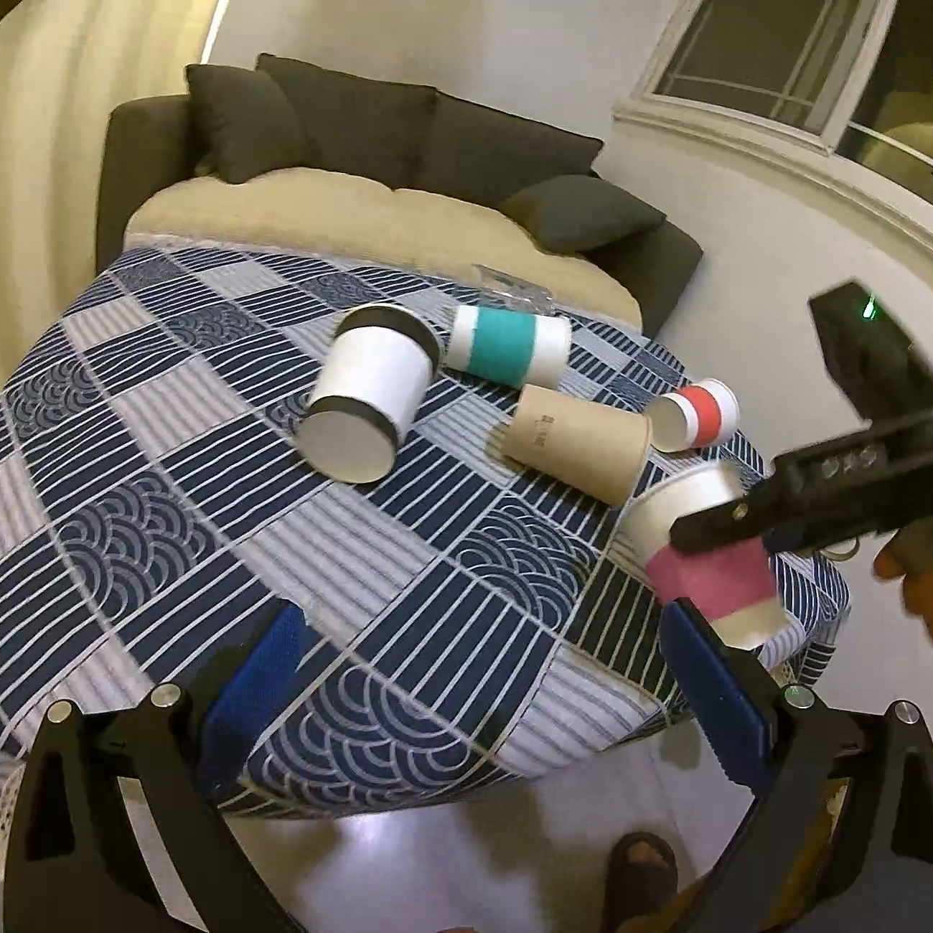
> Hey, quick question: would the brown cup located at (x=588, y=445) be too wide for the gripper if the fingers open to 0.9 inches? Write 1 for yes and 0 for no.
1
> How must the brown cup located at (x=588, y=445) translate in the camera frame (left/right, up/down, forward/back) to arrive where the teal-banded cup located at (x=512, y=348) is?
1.7 inches to the left / 3.1 inches up / 2.4 inches forward.
